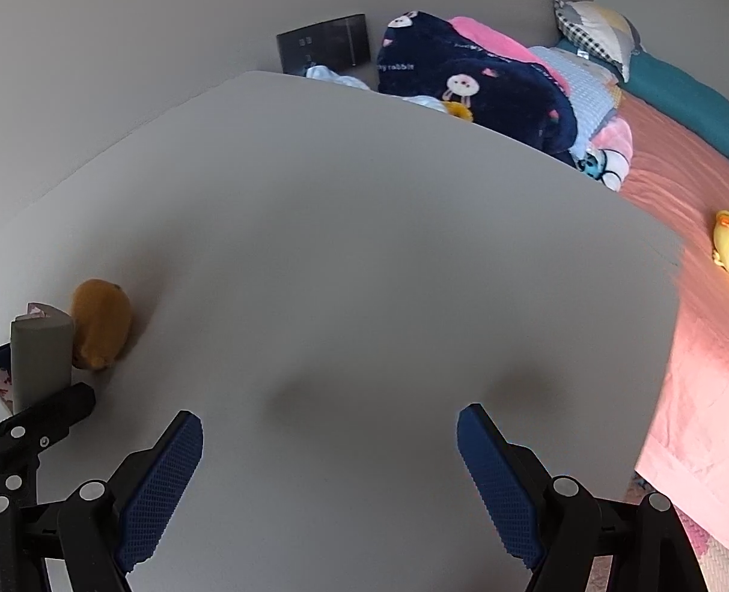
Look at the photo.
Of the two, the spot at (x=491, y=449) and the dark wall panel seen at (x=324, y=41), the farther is the dark wall panel seen at (x=324, y=41).
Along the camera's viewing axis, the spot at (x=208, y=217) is 21.3 cm out.
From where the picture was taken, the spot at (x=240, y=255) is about 19.1 cm away.
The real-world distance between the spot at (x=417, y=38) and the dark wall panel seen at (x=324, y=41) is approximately 13.5 cm.
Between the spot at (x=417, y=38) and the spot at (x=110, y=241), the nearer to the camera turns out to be the spot at (x=110, y=241).
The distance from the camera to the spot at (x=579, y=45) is 111.8 cm.
